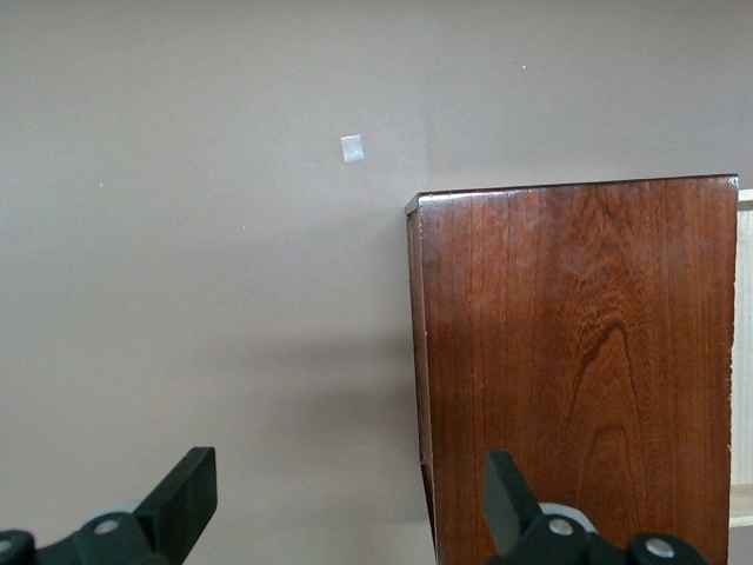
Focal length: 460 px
How far into the scene is the glossy reddish-brown wooden box near x=573, y=303, counting from the camera, in millimetres? 373mm
What move in the plane at right angles to the fingers makes the tool tip face the glossy reddish-brown wooden box near x=573, y=303 head-on, in millimetres? right 168mm / up 31mm
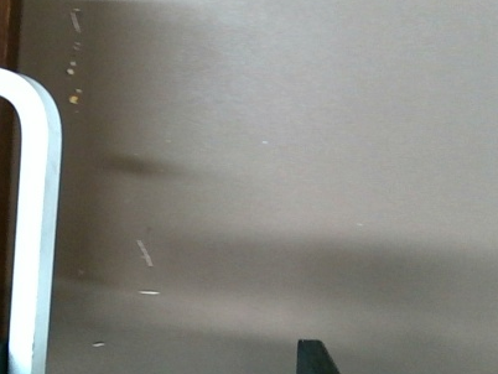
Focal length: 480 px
How far into the scene is the white handle near x=39, y=114, counting from the camera, in millimetres? 137mm
What move in the plane at right angles to the fingers makes the tool tip face the white handle near x=39, y=114 head-on, in millimetres? left 32mm / up 80mm
